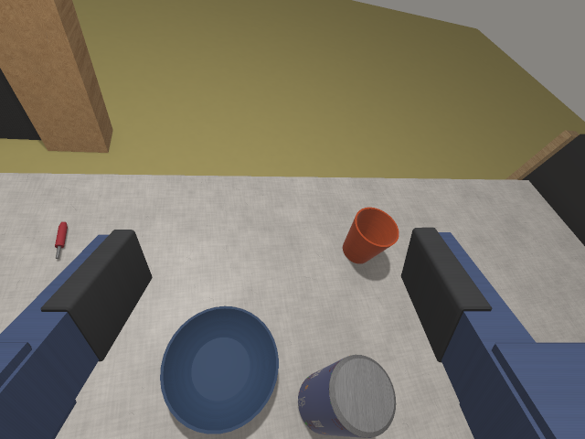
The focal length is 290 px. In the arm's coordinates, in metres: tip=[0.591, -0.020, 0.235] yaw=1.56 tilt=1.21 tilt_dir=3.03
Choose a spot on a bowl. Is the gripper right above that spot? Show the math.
Bowl: at (219, 369)
Spot straight below the gripper: (229, 368)
Offset right in the picture ≈ -0.011 m
Offset up in the picture ≈ -0.002 m
Picture right, in the arm's axes = (cos(yaw), sin(yaw)) = (cos(1.56), sin(1.56)) = (0.011, 1.000)
Picture up, in the arm's axes = (-sin(yaw), cos(yaw)) = (-1.000, 0.011)
Move = offset right × picture right + offset up × picture up = -0.011 × (0.011, 1.000) + (-0.002) × (-1.000, 0.011) = (0.002, -0.011) m
Target = tip + move = (0.591, -0.020) + (0.002, -0.011) = (0.593, -0.031) m
Length of the move = √(0.002² + (-0.011)²) = 0.011 m
Lined up (within 0.02 m)? 0.011 < 0.02, so yes
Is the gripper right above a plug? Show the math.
Plug: at (60, 238)
Spot straight below the gripper: (229, 368)
Offset right in the picture ≈ -0.245 m
Offset up in the picture ≈ 0.147 m
Picture right, in the arm's axes = (cos(yaw), sin(yaw)) = (cos(1.56), sin(1.56)) = (0.011, 1.000)
Picture up, in the arm's axes = (-sin(yaw), cos(yaw)) = (-1.000, 0.011)
Move = offset right × picture right + offset up × picture up = -0.245 × (0.011, 1.000) + 0.147 × (-1.000, 0.011) = (-0.150, -0.243) m
Target = tip + move = (0.591, -0.020) + (-0.150, -0.243) = (0.441, -0.263) m
Length of the move = √((-0.150)² + (-0.243)²) = 0.286 m
Lined up (within 0.02 m)? 0.286 ≥ 0.02, so no
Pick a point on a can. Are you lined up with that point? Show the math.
Can: at (348, 399)
Spot straight below the gripper: (229, 368)
Offset right in the picture ≈ 0.102 m
Offset up in the picture ≈ -0.038 m
Picture right, in the arm's axes = (cos(yaw), sin(yaw)) = (cos(1.56), sin(1.56)) = (0.011, 1.000)
Picture up, in the arm's axes = (-sin(yaw), cos(yaw)) = (-1.000, 0.011)
Move = offset right × picture right + offset up × picture up = 0.102 × (0.011, 1.000) + (-0.038) × (-1.000, 0.011) = (0.039, 0.102) m
Target = tip + move = (0.591, -0.020) + (0.039, 0.102) = (0.630, 0.082) m
Length of the move = √(0.039² + 0.102²) = 0.109 m
Lined up (within 0.02 m)? 0.109 ≥ 0.02, so no
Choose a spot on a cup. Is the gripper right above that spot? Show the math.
Cup: at (374, 230)
Spot straight below the gripper: (229, 368)
Offset right in the picture ≈ 0.214 m
Offset up in the picture ≈ 0.214 m
Picture right, in the arm's axes = (cos(yaw), sin(yaw)) = (cos(1.56), sin(1.56)) = (0.011, 1.000)
Picture up, in the arm's axes = (-sin(yaw), cos(yaw)) = (-1.000, 0.011)
Move = offset right × picture right + offset up × picture up = 0.214 × (0.011, 1.000) + 0.214 × (-1.000, 0.011) = (-0.212, 0.216) m
Target = tip + move = (0.591, -0.020) + (-0.212, 0.216) = (0.379, 0.196) m
Length of the move = √((-0.212)² + 0.216²) = 0.303 m
Lined up (within 0.02 m)? 0.303 ≥ 0.02, so no
